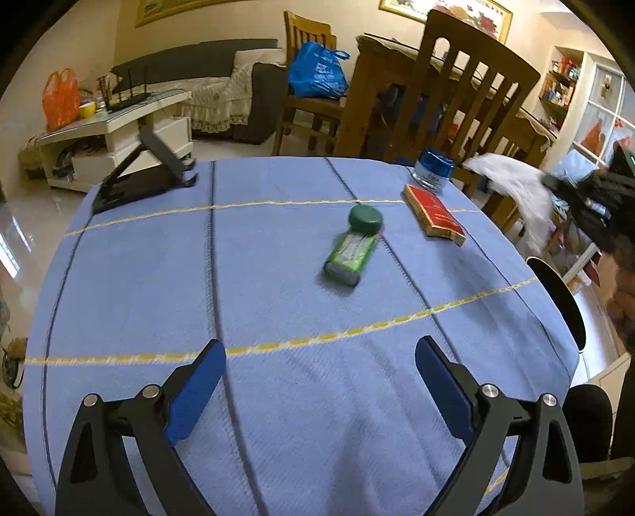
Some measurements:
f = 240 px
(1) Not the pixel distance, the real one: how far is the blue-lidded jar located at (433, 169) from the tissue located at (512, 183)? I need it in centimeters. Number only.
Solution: 18
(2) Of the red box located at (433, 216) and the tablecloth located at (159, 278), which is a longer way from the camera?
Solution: red box
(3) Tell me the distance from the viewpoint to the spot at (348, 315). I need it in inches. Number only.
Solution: 7
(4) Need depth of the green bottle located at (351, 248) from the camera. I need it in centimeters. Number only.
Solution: 20
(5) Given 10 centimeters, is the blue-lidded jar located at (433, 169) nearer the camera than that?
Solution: nope
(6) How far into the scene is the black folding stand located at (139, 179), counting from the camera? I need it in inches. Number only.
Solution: 9
